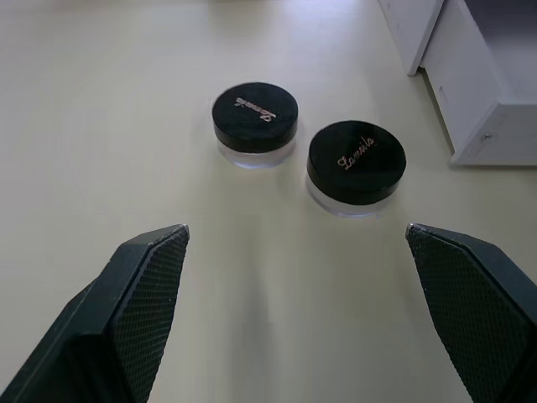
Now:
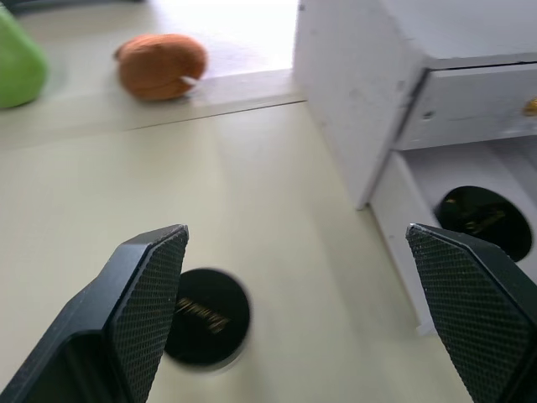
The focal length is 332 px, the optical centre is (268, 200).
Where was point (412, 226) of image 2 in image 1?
on the gripper
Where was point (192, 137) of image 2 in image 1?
[262, 12]
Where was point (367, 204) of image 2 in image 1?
[420, 68]
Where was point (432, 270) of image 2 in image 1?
on the gripper
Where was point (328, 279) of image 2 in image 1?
[371, 118]
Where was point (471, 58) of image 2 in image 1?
out of view
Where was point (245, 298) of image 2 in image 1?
[294, 103]
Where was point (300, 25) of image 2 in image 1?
out of view
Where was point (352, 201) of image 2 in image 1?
[406, 68]
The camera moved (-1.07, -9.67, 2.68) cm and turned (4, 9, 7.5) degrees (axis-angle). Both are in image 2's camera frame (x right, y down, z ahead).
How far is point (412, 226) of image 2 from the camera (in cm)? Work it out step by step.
Same point in image 1: it moves with the camera, so can't triangulate
Estimated depth ~ 10.2 cm
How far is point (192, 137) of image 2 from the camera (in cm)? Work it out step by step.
Same point in image 1: (262, 12)
Lens distortion: small
With the camera's turn undone = (262, 12) rotated by (-4, -9, -7.5) degrees = (188, 44)
Disparity in y = 44 - 137 = -93 px
Pixels from centre = 44 - 200 = -156 px
Depth = (focal length * move down - pixels from centre * move ahead) / disparity = (332 * (-9.67) - (-156) * 2.68) / (-93) = (-3210.44 - (-418.08)) / (-93) = -2792.36 / (-93) = 30.0 cm
